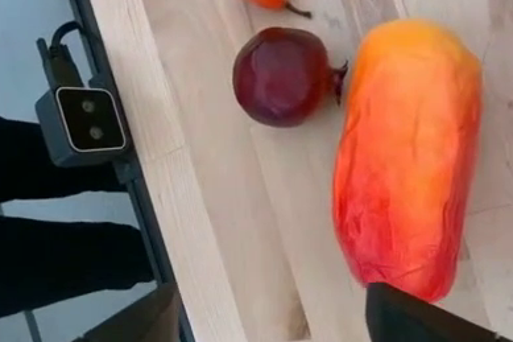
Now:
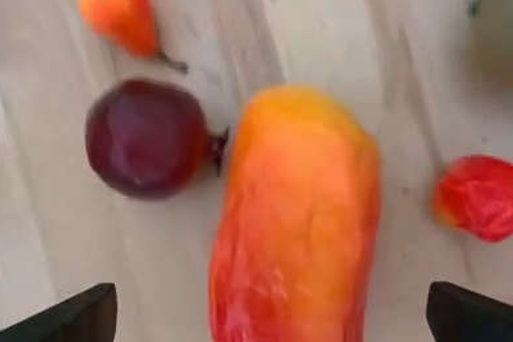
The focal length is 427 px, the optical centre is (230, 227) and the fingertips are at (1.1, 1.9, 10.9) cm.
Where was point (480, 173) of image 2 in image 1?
out of view
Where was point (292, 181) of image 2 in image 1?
[400, 97]
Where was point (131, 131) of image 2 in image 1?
[270, 70]
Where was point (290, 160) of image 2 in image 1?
[399, 81]
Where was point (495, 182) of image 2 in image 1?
out of view
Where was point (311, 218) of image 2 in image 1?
[417, 125]
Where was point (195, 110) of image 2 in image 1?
[320, 49]
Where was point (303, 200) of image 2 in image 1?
[411, 111]
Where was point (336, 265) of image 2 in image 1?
[438, 161]
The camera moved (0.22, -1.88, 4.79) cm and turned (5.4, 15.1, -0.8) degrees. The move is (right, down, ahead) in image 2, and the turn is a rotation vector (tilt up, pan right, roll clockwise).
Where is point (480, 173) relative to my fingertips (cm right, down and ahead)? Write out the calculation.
In image 1: out of view, so can't triangulate
Depth by eye ≈ 13.6 cm
Right of the camera = (x - centre x) * depth / focal length = (480 - 230) * 13.6 / 427 = 8.0 cm
Down from the camera = (y - centre y) * depth / focal length = (173 - 227) * 13.6 / 427 = -1.7 cm
From the fingertips = (right, down, depth) - fingertips = (8.0, -1.7, 13.6) - (1.1, 1.9, 10.9) = (6.9, -3.6, 2.7) cm
Would the fingertips close on that exact spot? no
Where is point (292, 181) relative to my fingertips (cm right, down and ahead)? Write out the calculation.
In image 1: (400, 97)
Lens distortion: small
With the camera's turn undone = (400, 97) rotated by (-5.4, -15.1, 0.8) degrees = (278, 148)
Shift in y = 148 - 181 = -33 px
Pixels from centre = 148 - 227 = -79 px
Depth = (focal length * move down - pixels from centre * move ahead) / shift = (427 * (-1.88) - (-79) * 4.79) / (-33) = (-802.76 - (-378.41)) / (-33) = -424.35 / (-33) = 12.9 cm
Right of the camera = (x - centre x) * depth / focal length = (292 - 230) * 12.9 / 427 = 1.9 cm
Down from the camera = (y - centre y) * depth / focal length = (181 - 227) * 12.9 / 427 = -1.4 cm
From the fingertips = (right, down, depth) - fingertips = (1.9, -1.4, 12.9) - (1.1, 1.9, 10.9) = (0.8, -3.3, 2.0) cm
Would the fingertips close on that exact spot? no
